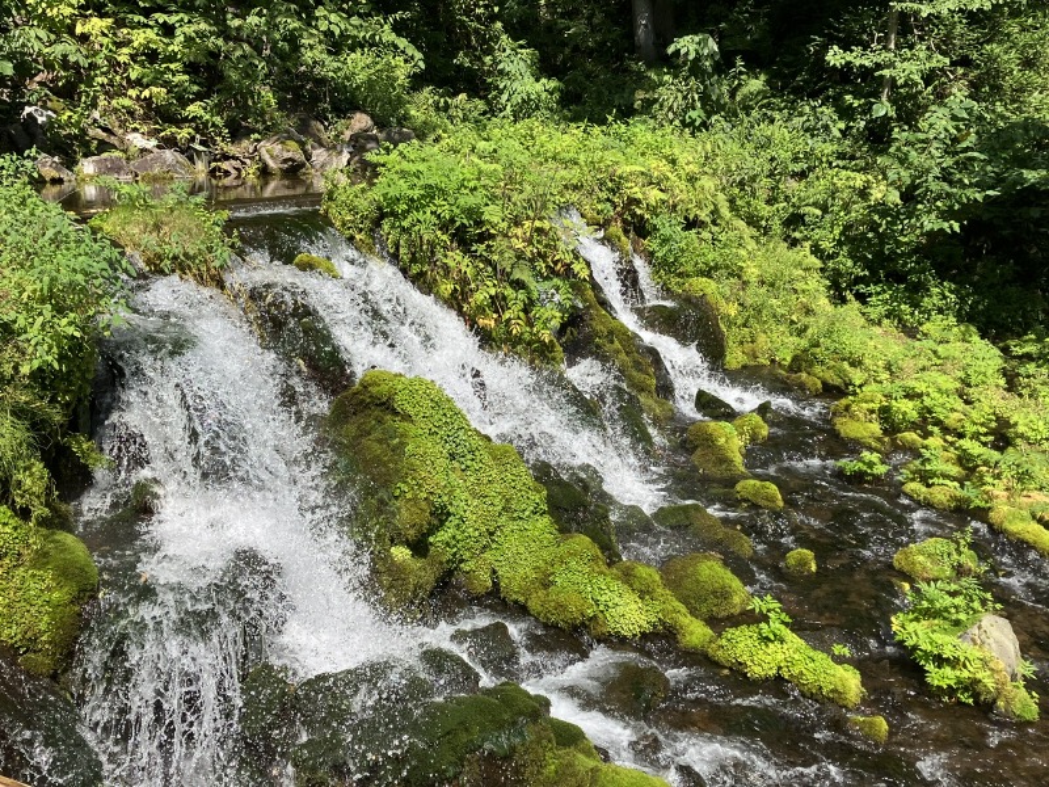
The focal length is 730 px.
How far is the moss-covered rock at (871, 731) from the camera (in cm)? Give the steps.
Edge pixels: (849, 727), (889, 727)
Physical span ≈ 34.4 cm
Span in pixels = 889 - 849 = 40 px
Distance = focal length × physical span / span in pixels = 730 × 34.4 / 40 = 627.8 cm
